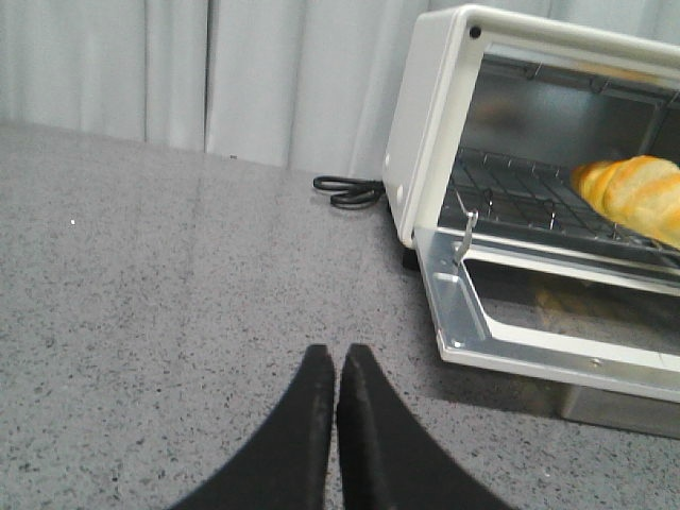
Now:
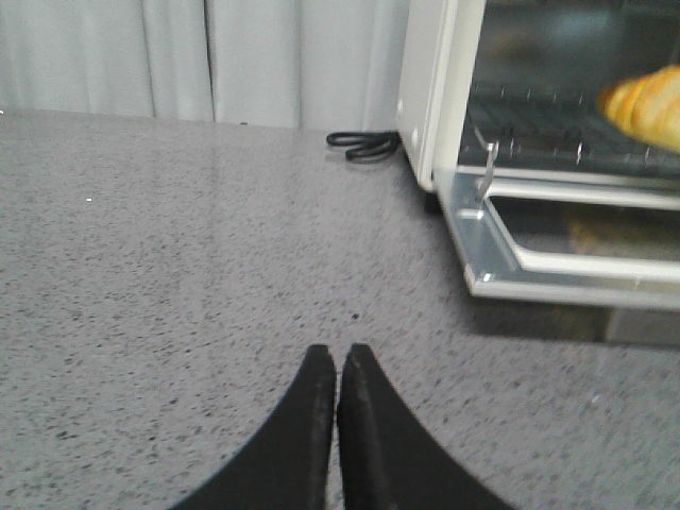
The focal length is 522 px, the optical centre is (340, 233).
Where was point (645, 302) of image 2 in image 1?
[601, 383]
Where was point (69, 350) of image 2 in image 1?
[40, 378]
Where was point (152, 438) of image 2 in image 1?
[115, 479]
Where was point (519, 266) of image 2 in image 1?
[487, 335]
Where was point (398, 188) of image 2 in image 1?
[379, 239]
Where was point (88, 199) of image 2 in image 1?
[72, 221]
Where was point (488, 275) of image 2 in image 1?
[458, 343]
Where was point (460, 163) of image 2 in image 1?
[440, 224]
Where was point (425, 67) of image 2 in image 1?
[415, 131]
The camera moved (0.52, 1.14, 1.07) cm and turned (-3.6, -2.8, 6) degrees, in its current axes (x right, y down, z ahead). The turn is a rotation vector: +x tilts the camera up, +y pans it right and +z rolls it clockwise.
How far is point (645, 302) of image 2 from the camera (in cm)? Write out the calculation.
Same point in image 1: (601, 383)
Lens distortion: small
Without the rotation = (601, 383) rotated by (3.6, 2.8, -6) degrees = (642, 322)
Parallax in y = 322 − 302 = 20 px
Pixels from centre = 322 − 233 = 89 px
Depth = (focal length × move down − pixels from centre × move ahead) / parallax = (522 × 1.14 − 89 × 1.07) / 20 = (595.08 − 95.23) / 20 = 499.85 / 20 = 25.0 cm
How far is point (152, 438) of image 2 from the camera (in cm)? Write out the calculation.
Same point in image 1: (115, 479)
Lens distortion: small
Without the rotation = (115, 479) rotated by (3.6, 2.8, -6) degrees = (174, 456)
Parallax in x = 174 − 152 = 22 px
Pixels from centre = 174 − 340 = -166 px
Depth = (focal length × move right − pixels from centre × move ahead) / parallax = (522 × 0.52 − (-166) × 1.07) / 22 = (271.44 − (-177.62)) / 22 = 449.06 / 22 = 20.4 cm
